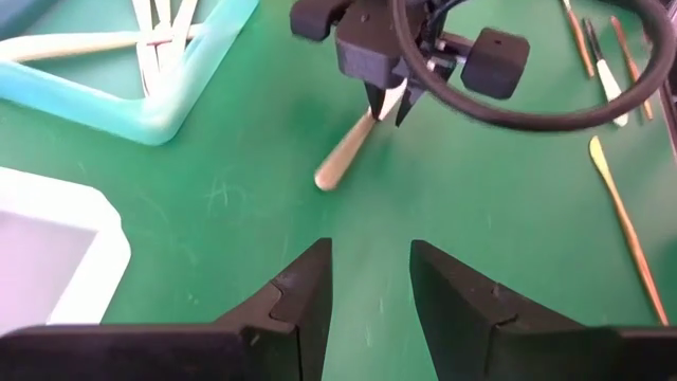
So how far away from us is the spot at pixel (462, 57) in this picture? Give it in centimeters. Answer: Approximately 25.3 centimeters
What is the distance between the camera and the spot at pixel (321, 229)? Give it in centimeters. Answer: Approximately 29.3 centimeters
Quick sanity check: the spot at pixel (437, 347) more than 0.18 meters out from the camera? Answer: No
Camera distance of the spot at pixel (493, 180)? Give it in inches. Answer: Approximately 13.7 inches
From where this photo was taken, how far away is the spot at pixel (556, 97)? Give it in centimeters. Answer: Approximately 42.4 centimeters
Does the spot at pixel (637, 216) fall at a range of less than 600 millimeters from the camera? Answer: Yes
